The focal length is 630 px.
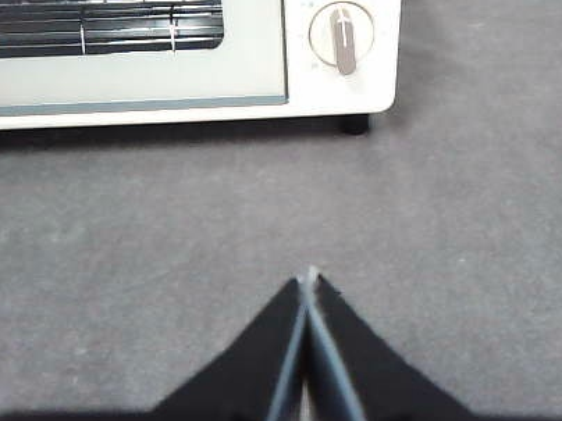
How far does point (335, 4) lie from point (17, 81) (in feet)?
0.60

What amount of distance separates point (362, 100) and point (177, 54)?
111mm

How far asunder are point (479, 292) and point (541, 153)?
138 mm

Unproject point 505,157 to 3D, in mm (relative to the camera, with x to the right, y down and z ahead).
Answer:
(138, -33, 380)

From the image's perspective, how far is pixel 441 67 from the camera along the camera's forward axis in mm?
484

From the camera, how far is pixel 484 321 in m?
0.28

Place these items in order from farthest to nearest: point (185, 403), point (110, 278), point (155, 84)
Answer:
point (155, 84) → point (110, 278) → point (185, 403)

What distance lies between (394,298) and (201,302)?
88 mm

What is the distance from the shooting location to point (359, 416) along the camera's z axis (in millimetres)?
81

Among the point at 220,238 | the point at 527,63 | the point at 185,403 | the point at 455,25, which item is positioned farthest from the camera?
the point at 455,25

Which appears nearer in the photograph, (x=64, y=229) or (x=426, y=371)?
(x=426, y=371)

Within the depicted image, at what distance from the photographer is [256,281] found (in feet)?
0.98

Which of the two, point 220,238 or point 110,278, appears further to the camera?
point 220,238

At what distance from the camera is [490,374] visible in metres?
0.26

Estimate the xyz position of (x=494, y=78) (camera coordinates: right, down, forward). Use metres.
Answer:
(0.163, -0.101, 0.467)

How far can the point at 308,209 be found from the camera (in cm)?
34.3

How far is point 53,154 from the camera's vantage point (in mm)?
390

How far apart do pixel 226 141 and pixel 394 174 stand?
11.0cm

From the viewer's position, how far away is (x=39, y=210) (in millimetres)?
346

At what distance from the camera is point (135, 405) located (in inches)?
9.76

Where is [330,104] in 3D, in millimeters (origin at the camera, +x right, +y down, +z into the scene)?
(29, -63, 369)

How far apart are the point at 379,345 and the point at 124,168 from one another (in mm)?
301

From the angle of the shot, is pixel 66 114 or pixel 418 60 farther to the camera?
pixel 418 60
